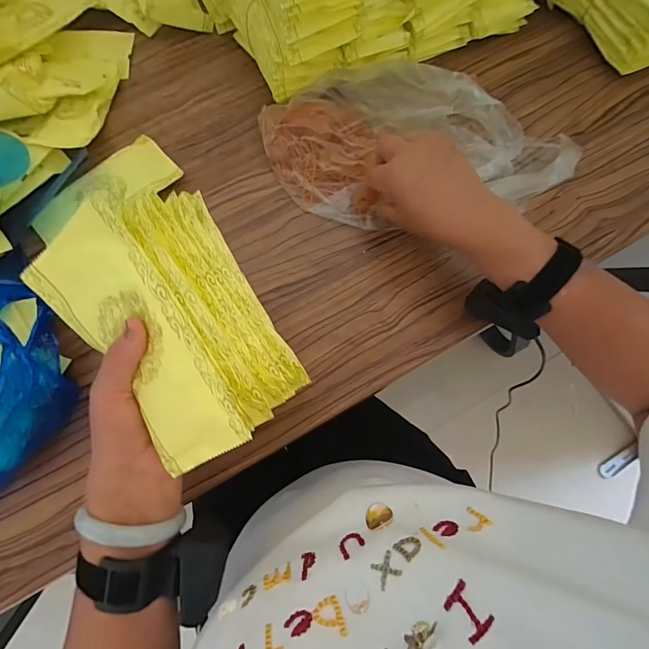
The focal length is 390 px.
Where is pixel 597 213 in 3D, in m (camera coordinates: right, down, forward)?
(0.301, -0.122, 0.433)

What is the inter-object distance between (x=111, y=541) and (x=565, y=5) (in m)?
0.77

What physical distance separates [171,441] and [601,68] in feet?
2.13

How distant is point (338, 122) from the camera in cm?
46.1

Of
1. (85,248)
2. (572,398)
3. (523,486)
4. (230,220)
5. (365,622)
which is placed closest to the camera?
(365,622)

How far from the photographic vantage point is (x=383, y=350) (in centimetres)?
40.0

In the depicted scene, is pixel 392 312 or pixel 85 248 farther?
pixel 392 312

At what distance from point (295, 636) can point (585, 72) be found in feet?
2.18

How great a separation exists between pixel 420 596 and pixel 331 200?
37.4 cm

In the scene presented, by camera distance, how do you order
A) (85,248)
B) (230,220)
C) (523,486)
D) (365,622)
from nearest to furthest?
(365,622)
(85,248)
(230,220)
(523,486)

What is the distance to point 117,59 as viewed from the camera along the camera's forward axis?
55.8cm

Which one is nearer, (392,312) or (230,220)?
(392,312)

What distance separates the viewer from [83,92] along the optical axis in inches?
19.95

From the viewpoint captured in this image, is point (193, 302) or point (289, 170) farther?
point (289, 170)

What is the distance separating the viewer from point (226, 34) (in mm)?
557

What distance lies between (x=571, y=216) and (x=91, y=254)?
1.531 feet

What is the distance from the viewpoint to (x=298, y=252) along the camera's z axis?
0.44 metres

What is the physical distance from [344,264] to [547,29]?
441 mm

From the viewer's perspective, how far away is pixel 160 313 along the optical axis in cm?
23.5

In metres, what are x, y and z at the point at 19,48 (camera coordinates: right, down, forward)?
(-0.379, -0.343, 0.489)

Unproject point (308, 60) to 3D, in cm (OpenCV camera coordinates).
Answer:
(-1.8, -29.8, 44.4)

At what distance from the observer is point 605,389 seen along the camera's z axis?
1.101ft

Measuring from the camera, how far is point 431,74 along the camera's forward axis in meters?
0.44
